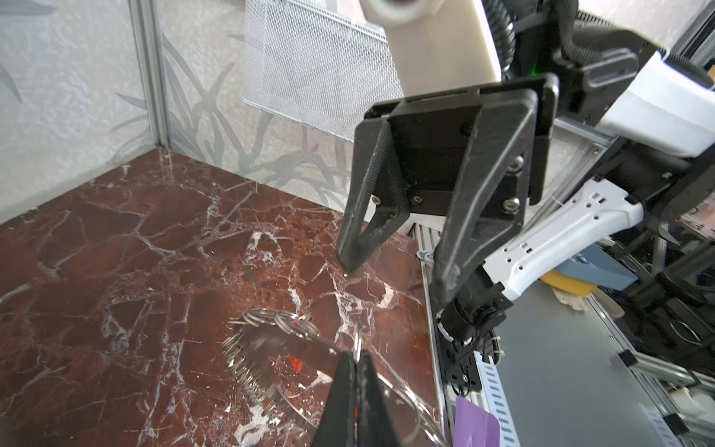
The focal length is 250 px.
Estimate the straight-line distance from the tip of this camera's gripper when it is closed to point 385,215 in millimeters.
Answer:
88

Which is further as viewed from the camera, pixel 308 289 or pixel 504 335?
pixel 504 335

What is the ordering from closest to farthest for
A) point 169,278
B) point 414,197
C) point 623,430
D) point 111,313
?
point 414,197, point 111,313, point 169,278, point 623,430

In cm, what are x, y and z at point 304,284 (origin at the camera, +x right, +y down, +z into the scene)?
(-9.8, 10.8, 47.1)

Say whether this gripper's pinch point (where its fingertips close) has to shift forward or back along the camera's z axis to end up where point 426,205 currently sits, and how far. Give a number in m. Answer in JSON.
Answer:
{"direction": "forward", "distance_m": 0.073}

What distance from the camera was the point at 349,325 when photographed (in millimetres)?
438

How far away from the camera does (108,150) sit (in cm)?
55.5

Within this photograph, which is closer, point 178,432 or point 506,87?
point 506,87

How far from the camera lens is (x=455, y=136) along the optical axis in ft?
0.426

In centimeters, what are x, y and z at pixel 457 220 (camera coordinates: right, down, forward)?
(3.8, -0.1, 9.6)

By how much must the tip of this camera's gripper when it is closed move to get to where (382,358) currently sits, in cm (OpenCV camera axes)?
(4.4, 15.8, 31.9)

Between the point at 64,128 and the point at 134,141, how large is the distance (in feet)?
0.499

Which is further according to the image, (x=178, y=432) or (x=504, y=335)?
(x=504, y=335)

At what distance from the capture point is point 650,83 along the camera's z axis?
0.203 meters

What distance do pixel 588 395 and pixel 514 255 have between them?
353mm

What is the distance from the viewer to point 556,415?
433 millimetres

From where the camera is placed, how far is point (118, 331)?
32.5cm

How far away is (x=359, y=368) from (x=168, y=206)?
1.859 feet

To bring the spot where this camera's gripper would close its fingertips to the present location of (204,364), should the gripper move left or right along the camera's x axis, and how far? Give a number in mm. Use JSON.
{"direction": "left", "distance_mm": 199}

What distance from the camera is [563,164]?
0.610 m

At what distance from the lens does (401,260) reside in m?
0.607

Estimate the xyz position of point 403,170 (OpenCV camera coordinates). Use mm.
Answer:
(30, -32, 162)

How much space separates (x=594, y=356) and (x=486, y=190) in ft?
2.444

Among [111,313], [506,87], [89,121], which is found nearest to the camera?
[506,87]

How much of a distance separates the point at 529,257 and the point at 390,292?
254 millimetres

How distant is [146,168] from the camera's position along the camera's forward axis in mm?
560

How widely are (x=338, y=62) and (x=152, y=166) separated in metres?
0.472
